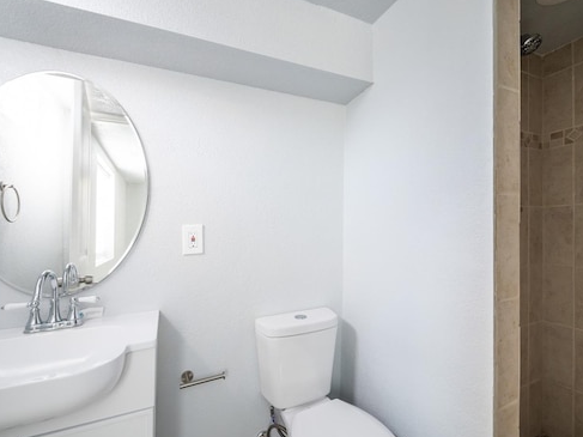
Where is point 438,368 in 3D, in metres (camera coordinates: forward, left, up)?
(0.99, -0.55, -0.56)

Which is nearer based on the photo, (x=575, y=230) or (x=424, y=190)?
(x=424, y=190)

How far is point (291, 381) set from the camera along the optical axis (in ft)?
4.02

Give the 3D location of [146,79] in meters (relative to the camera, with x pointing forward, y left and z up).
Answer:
(1.23, 0.63, 0.60)

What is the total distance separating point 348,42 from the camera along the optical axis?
133 cm

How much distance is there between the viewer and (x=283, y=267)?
1.45 m

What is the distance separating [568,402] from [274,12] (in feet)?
8.42

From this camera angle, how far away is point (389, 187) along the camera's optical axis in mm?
1272

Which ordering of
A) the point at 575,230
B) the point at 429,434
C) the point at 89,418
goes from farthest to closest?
1. the point at 575,230
2. the point at 429,434
3. the point at 89,418

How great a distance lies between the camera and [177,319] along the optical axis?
123cm

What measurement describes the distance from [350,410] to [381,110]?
1393mm

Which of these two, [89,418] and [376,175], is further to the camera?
[376,175]

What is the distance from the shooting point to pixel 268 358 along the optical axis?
4.04 ft

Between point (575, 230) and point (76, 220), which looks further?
point (575, 230)

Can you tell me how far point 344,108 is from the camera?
1619 millimetres

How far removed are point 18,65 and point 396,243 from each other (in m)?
1.66

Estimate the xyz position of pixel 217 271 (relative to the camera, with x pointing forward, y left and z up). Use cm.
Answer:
(131, 36, -26)

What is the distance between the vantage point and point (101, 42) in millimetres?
1081

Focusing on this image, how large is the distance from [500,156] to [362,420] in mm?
1128

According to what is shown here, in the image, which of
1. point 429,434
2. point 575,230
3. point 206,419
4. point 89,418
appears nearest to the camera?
point 89,418

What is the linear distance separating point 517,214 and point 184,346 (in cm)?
142

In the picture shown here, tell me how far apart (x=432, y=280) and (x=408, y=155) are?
527mm

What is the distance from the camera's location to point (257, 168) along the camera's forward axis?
141 cm
